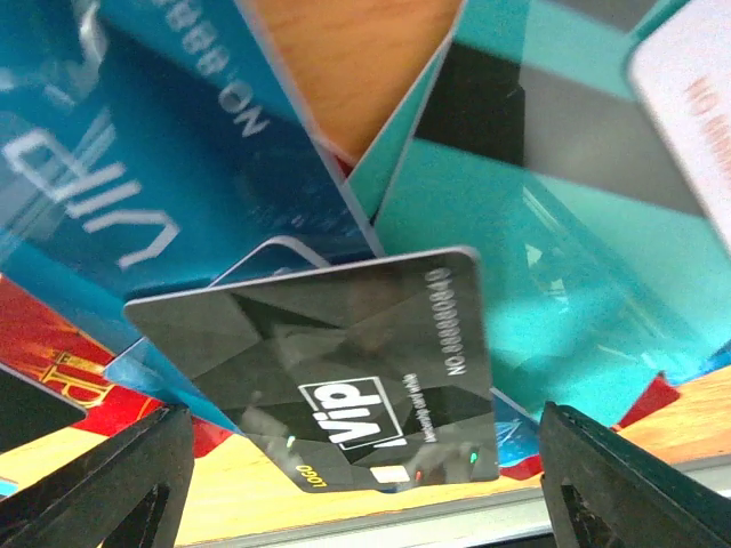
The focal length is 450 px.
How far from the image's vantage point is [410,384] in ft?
0.29

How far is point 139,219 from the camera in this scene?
62 millimetres

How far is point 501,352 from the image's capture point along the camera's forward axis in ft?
0.30

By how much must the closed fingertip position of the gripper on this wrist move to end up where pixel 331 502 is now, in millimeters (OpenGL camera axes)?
(-10, -41, -49)

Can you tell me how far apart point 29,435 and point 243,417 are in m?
0.05

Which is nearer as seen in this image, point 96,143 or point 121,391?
point 96,143

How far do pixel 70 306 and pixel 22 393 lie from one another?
0.03m

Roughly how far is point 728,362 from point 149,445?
0.422 feet

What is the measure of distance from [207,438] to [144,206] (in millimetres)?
67

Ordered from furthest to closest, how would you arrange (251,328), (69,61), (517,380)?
(517,380)
(251,328)
(69,61)

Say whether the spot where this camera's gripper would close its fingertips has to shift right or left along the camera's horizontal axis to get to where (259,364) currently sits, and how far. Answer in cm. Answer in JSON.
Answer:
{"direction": "left", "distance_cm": 1.9}

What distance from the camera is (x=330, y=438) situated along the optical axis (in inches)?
4.08

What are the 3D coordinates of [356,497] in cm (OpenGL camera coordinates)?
(-0.2, -7.3, -14.4)

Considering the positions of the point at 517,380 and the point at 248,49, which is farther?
the point at 517,380

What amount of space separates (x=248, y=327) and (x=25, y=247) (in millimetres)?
34

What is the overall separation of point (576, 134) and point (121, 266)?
69 mm

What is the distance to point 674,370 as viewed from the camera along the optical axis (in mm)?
107

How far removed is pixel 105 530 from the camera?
6.4 cm

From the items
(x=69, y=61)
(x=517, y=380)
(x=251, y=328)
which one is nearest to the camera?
(x=69, y=61)

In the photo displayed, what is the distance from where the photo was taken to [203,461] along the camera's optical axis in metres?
0.11

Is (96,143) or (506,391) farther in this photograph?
(506,391)

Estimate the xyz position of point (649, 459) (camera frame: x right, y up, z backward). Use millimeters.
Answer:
(44, -29, -69)

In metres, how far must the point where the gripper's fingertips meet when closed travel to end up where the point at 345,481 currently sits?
0.04

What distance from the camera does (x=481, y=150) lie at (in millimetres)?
62

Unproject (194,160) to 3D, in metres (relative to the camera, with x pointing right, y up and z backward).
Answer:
(-0.021, 0.014, -0.057)

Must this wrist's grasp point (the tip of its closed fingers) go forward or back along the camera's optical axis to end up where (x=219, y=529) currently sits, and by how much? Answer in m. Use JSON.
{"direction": "forward", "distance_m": 0.052}

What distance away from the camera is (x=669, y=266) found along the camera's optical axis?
8.2 cm
